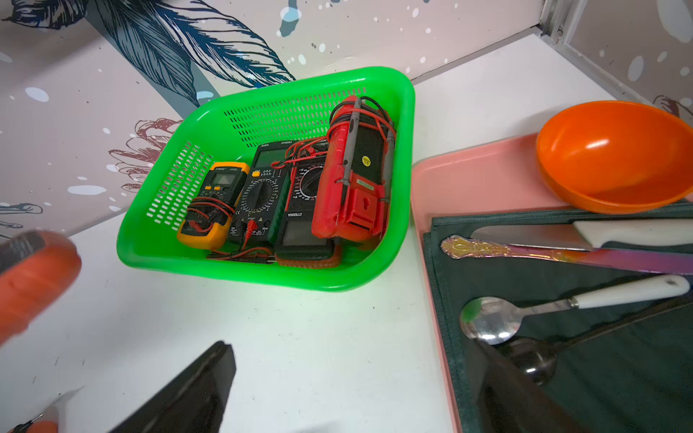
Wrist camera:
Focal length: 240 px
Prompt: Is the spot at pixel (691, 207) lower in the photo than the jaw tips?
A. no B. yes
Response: A

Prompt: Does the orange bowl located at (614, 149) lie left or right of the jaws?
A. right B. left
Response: A

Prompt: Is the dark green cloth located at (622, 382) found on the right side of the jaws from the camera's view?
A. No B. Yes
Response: B

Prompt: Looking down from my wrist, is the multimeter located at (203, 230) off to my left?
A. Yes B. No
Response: A

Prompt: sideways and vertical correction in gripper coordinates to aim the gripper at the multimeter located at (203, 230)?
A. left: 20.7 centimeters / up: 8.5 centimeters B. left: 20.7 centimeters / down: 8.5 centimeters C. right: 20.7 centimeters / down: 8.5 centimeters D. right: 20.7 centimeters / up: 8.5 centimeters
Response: B

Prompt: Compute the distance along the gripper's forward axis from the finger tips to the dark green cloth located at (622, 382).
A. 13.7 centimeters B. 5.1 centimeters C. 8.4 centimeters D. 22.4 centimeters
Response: B

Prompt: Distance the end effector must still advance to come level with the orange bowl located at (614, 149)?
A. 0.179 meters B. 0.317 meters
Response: A

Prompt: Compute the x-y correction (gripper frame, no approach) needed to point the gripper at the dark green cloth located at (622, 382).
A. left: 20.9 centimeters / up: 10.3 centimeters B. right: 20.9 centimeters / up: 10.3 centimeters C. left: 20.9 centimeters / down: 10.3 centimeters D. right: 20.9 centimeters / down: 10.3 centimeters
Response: D

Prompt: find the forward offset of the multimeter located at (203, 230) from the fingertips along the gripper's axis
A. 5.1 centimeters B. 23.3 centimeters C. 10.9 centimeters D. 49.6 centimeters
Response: B

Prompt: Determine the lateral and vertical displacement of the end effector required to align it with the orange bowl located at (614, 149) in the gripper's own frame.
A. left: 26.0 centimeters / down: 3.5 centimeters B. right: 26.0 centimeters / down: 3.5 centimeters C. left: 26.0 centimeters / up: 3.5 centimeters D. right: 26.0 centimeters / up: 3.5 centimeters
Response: D

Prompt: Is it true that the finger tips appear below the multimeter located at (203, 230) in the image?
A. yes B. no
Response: A

